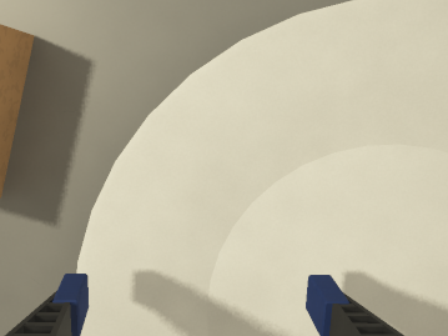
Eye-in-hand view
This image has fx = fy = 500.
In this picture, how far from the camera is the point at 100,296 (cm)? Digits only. 17.8
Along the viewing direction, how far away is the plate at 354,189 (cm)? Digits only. 18.3
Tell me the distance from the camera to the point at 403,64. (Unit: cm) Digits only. 16.9
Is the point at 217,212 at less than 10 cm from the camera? no
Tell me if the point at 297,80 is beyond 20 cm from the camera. no
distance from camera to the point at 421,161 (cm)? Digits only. 18.1
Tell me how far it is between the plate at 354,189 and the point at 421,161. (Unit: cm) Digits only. 2.4
